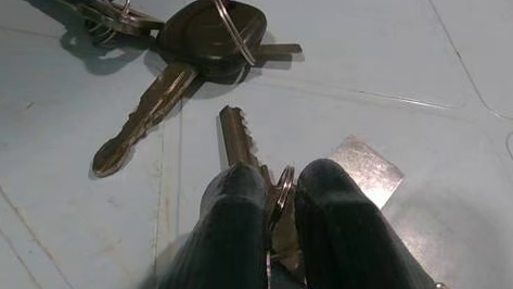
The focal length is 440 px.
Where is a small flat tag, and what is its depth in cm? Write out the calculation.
Location: (367, 166)
Endpoints: (343, 142), (393, 192)
Size in the image = √((393 - 343)² + (192 - 142)²) = 71 px
True size ≈ 2.1 cm
Depth = focal length × true size / size in the image = 440 × 2.1 / 71 = 13.0 cm
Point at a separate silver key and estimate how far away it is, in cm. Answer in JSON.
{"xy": [236, 134], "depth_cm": 12.7}
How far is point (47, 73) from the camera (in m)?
0.133
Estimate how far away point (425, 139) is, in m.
0.137
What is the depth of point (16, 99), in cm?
12.5
